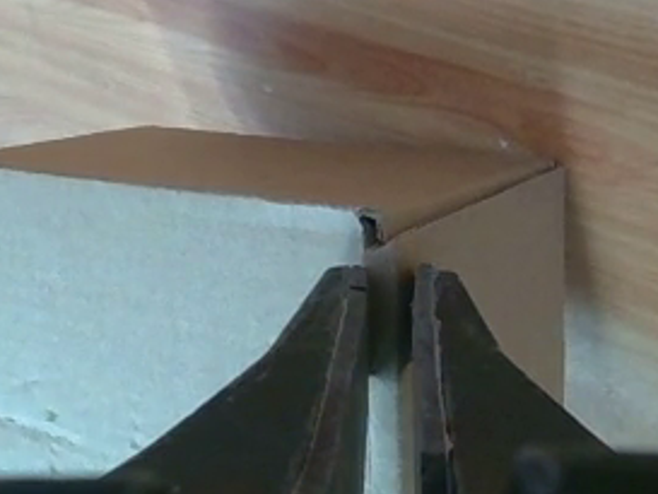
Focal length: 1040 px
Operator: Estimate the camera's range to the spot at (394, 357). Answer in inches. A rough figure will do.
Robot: 6 inches.
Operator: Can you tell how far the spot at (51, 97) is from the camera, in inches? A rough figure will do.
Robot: 13 inches.
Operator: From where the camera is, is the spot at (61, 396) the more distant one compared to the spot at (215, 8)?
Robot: No.
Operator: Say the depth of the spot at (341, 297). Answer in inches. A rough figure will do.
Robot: 5 inches.
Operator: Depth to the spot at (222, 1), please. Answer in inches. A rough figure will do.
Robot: 9 inches.
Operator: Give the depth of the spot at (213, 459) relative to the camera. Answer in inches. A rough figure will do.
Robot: 3 inches.
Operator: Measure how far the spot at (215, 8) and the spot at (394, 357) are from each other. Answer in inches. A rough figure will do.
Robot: 5 inches.
